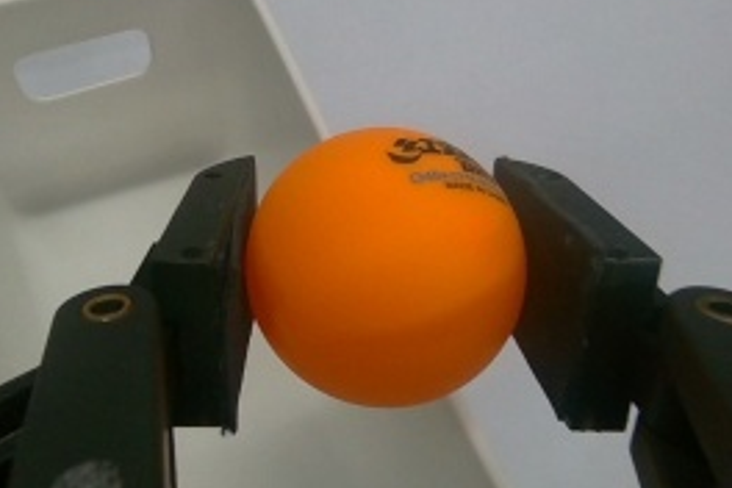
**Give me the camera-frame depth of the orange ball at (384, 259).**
Roughly 8.0 centimeters from the viewpoint.

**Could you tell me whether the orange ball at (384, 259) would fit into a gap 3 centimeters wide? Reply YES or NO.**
NO

